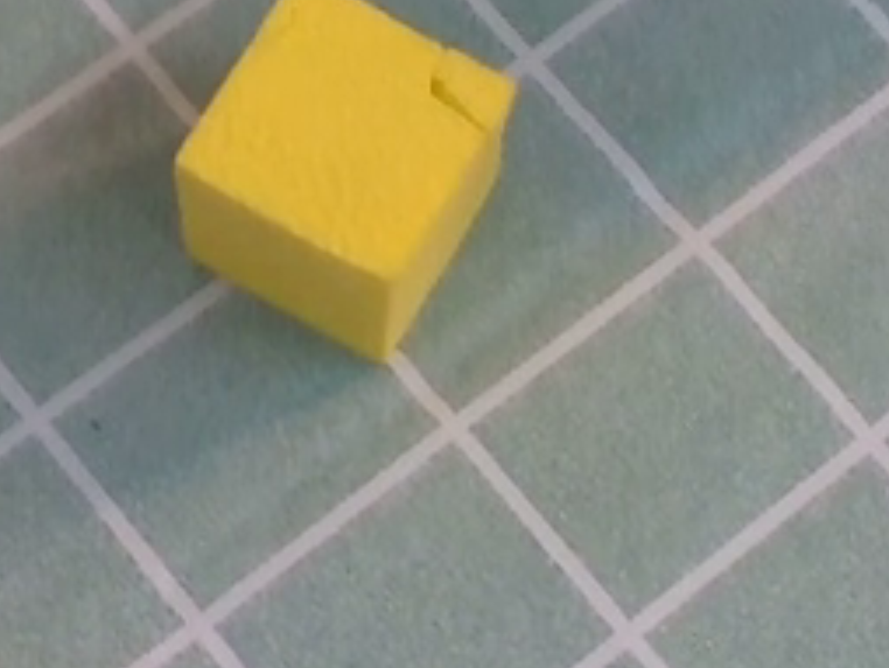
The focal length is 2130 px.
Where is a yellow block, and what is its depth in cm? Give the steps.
Position in the image: (337, 169)
Edge pixels: (263, 299), (412, 34)
Span in pixels = √((412 - 263)² + (299 - 34)²) = 304 px
True span ≈ 4.7 cm
Distance = focal length · true span / span in pixels = 2130 · 4.7 / 304 = 32.9 cm
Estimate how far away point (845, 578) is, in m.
0.323
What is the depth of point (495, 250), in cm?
33.7
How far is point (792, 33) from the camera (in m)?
0.352
